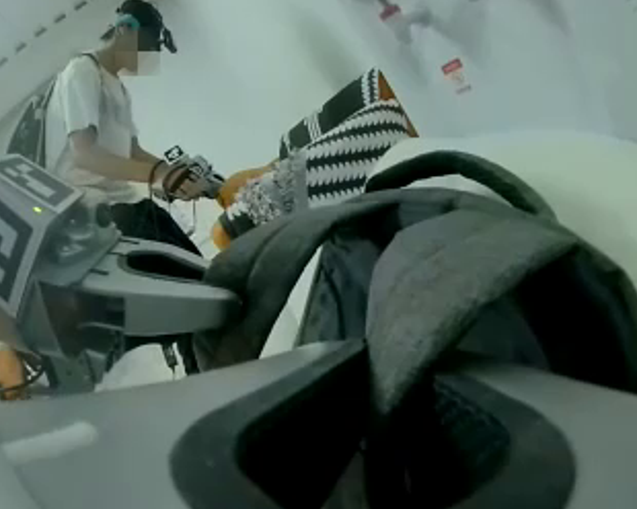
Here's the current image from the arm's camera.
Is it more than 7 ft from the camera to the spot at pixel [288, 76]? (Y/N) Answer: N.
The spot at pixel [247, 99] or the spot at pixel [99, 300], farther from camera? Answer in a sentence. Answer: Comparing the spot at pixel [99, 300] and the spot at pixel [247, 99], the more distant object is the spot at pixel [247, 99].
Check whether the distance from the camera to the spot at pixel [292, 136] is below 4.3 ft. (Y/N) Answer: N.
What's the camera's distance to the spot at pixel [257, 323]? Answer in a sentence. Answer: In camera coordinates, the spot at pixel [257, 323] has a depth of 0.7 ft.
